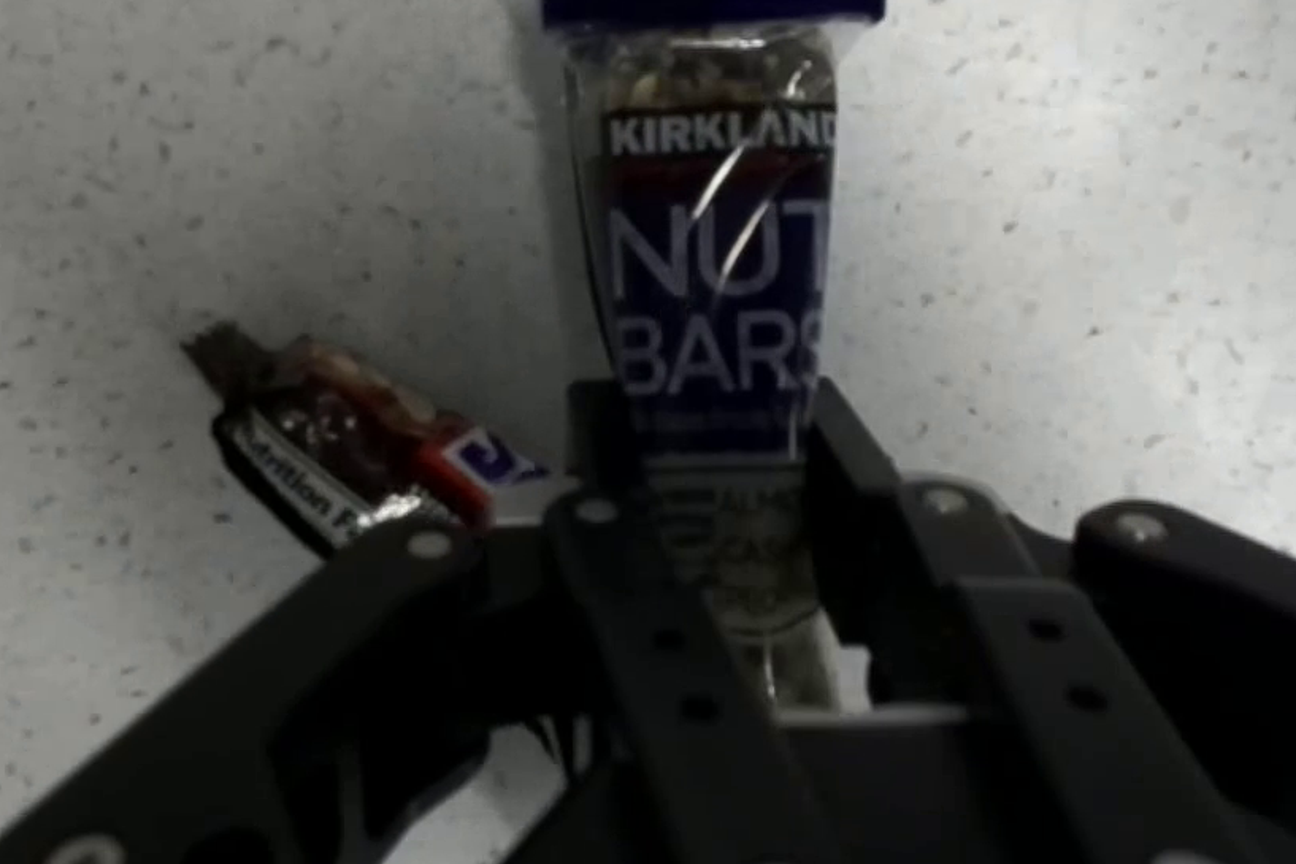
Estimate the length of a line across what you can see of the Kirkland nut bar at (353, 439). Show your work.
Real size ≈ 2.7 cm
Edges: (300, 536), (388, 379)
Size in the image = sqrt((388 - 300)^2 + (536 - 379)^2) = 180 px
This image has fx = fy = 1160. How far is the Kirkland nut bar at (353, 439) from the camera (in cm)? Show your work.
Depth = focal length * real size / size in the image = 1160 * 2.7 / 180 = 17.4 cm
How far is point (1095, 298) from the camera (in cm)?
18.2
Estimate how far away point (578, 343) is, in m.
0.191
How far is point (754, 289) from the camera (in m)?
0.141
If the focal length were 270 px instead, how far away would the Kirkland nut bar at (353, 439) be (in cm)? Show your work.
Depth = focal length * real size / size in the image = 270 * 2.7 / 180 = 4.0 cm
